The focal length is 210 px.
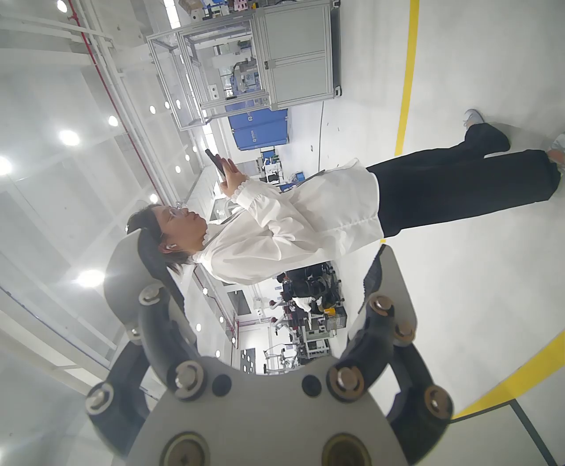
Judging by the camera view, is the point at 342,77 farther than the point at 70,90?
No

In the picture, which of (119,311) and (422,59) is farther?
(422,59)

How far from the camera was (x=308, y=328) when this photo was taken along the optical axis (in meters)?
4.81

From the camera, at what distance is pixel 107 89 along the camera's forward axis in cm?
419.7

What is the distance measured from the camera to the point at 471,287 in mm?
1149

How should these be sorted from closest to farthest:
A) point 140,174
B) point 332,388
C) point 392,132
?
1. point 332,388
2. point 392,132
3. point 140,174

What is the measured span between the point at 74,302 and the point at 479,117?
15.056ft

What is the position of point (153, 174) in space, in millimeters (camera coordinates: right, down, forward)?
(-2995, -1595, 5331)

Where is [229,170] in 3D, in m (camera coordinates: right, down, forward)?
(-0.114, -0.183, 0.584)

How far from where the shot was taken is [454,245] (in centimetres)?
123.3

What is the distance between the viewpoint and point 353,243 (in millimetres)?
596

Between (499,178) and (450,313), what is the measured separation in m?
1.23

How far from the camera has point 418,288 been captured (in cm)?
166.1

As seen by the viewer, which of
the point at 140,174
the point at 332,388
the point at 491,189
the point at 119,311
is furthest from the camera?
the point at 140,174

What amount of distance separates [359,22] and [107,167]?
183.35 inches

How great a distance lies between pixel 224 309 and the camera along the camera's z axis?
724.1cm

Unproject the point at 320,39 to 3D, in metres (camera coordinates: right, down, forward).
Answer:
(0.518, -2.045, 2.080)

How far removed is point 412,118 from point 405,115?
8.6cm

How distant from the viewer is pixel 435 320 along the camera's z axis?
1.52m

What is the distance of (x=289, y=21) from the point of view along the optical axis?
77.39 inches

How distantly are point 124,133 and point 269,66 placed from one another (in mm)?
4136

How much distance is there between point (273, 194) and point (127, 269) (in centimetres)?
49.5

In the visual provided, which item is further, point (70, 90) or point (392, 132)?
point (70, 90)
